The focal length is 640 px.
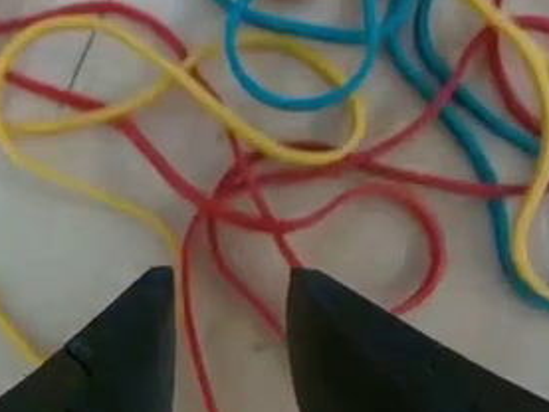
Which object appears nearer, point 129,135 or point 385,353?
point 385,353

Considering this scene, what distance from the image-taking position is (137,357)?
7.1 centimetres

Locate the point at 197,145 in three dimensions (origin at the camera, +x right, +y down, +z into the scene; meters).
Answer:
(-0.016, -0.012, 0.131)

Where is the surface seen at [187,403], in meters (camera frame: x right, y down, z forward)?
(-0.017, 0.038, 0.124)

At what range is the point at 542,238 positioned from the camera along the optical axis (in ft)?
0.43

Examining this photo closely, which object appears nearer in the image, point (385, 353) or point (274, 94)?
point (385, 353)

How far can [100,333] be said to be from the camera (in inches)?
2.99

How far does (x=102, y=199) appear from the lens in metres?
0.13

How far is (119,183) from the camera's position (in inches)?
5.08

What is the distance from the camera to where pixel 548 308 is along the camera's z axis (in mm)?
131

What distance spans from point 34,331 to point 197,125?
0.05m

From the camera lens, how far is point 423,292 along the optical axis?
12.8 centimetres

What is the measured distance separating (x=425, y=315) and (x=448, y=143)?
0.112 feet

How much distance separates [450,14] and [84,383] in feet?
0.35

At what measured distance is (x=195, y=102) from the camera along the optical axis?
13.2cm

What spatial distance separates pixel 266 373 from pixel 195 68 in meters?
0.06

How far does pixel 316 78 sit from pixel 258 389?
0.206 ft

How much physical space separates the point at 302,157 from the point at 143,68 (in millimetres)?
38

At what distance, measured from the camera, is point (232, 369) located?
0.412ft

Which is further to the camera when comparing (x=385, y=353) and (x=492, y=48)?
(x=492, y=48)

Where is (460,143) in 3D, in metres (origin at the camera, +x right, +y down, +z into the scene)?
(0.036, -0.012, 0.134)
